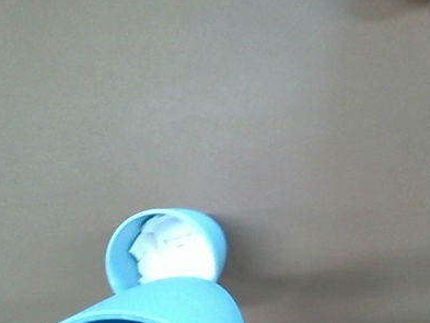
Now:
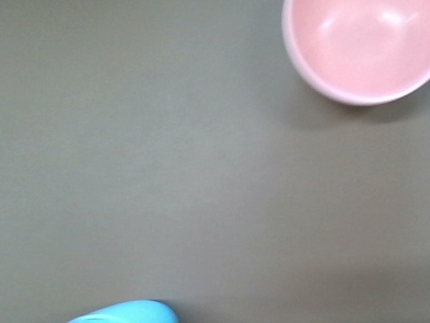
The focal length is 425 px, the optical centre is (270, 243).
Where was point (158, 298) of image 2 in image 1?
[204, 210]
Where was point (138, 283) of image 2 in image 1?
[182, 194]
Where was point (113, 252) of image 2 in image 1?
[154, 160]
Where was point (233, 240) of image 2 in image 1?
[288, 144]
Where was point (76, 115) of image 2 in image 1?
[112, 5]
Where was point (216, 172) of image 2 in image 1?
[269, 68]
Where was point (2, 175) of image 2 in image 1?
[30, 75]
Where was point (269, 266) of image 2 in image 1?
[327, 173]
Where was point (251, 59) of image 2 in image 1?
out of view
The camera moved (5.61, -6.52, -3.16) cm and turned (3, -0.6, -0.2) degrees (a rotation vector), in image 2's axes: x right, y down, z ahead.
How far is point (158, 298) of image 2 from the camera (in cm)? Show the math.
In image 1: (204, 210)
Lens distortion: small
Without the rotation = (204, 210) rotated by (-3, 0.6, 0.2) degrees = (209, 232)
Disparity in y = 232 - 298 = -66 px
Pixels from centre = 232 - 243 = -11 px
Depth = (focal length * move down - pixels from centre * move ahead) / disparity = (425 * (-6.52) - (-11) * (-3.16)) / (-66) = (-2771 - 34.76) / (-66) = -2805.76 / (-66) = 42.5 cm
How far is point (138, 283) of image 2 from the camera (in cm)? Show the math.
In image 1: (182, 194)
Lens distortion: small
Without the rotation = (182, 194) rotated by (-3, 0.6, 0.2) degrees = (187, 216)
Disparity in y = 216 - 283 = -67 px
Pixels from centre = 216 - 243 = -27 px
Depth = (focal length * move down - pixels from centre * move ahead) / disparity = (425 * (-6.52) - (-27) * (-3.16)) / (-67) = (-2771 - 85.32) / (-67) = -2856.32 / (-67) = 42.6 cm
